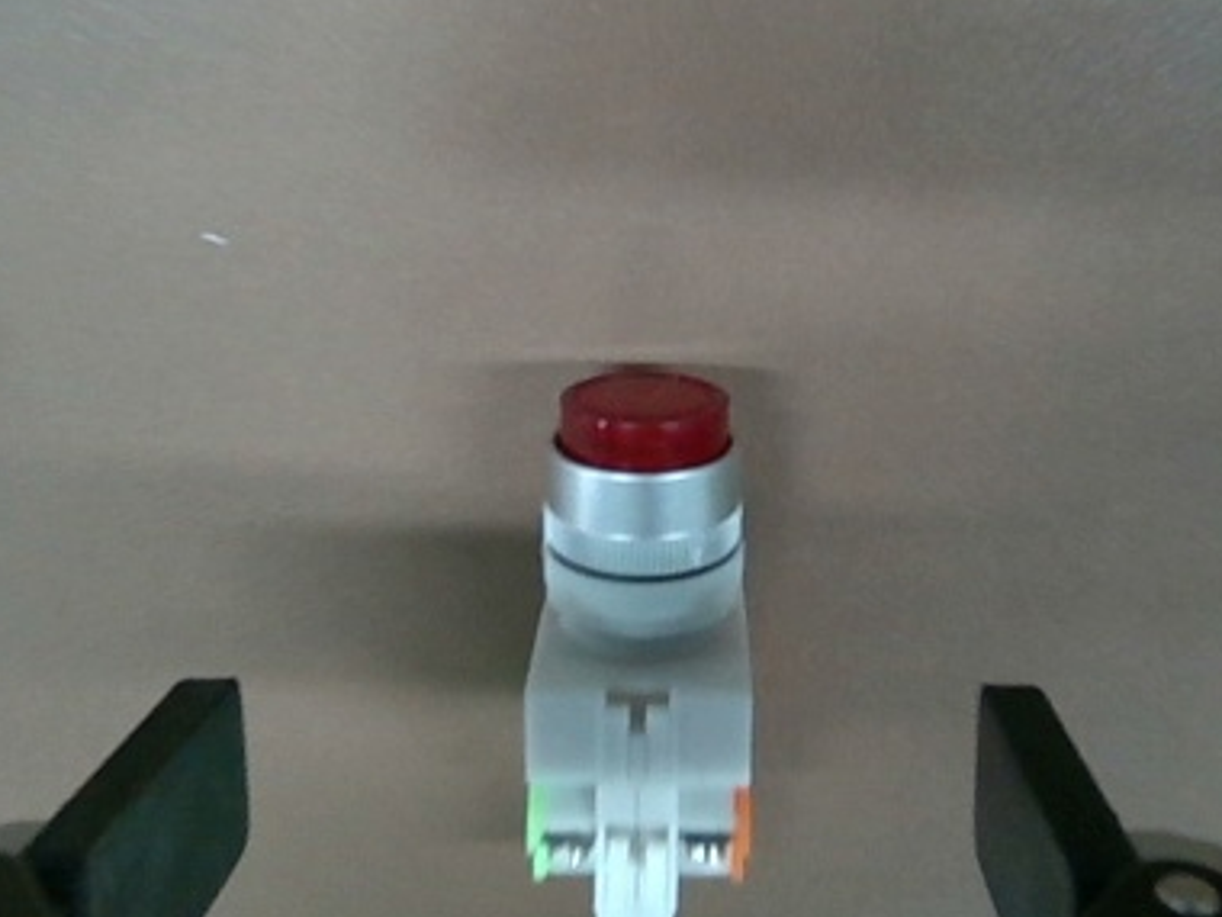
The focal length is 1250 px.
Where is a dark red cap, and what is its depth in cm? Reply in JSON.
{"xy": [631, 423], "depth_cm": 16.3}
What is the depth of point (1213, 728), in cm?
21.1
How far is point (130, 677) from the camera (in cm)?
19.8
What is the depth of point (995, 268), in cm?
18.7
